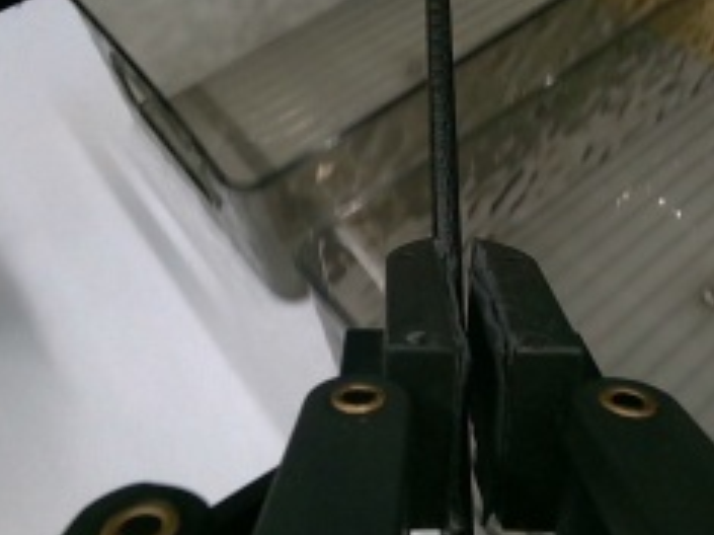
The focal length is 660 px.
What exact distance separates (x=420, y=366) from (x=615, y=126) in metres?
0.24

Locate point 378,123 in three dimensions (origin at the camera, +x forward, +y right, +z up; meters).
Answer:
(0.219, 0.007, 0.048)

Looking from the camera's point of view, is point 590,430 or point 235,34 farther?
point 235,34

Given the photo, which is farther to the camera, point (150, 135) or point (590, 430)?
point (150, 135)

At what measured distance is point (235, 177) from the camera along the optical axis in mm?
315

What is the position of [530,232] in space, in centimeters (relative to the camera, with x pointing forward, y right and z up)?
(27.6, 7.4, 1.5)

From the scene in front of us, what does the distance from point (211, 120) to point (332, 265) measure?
17.2cm

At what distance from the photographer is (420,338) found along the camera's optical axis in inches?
2.97

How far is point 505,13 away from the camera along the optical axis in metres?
0.35

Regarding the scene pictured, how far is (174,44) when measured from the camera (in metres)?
0.33

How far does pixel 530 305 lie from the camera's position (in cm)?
8.1

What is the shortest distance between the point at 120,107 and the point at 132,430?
7.18 inches

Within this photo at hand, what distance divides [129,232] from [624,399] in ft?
0.89

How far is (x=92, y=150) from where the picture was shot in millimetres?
339

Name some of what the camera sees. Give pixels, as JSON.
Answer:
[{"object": "stick", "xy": [442, 77]}]

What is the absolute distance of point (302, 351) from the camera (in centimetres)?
26.0

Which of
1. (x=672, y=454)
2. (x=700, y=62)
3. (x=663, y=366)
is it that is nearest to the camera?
(x=672, y=454)

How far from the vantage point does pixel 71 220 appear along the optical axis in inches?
12.37
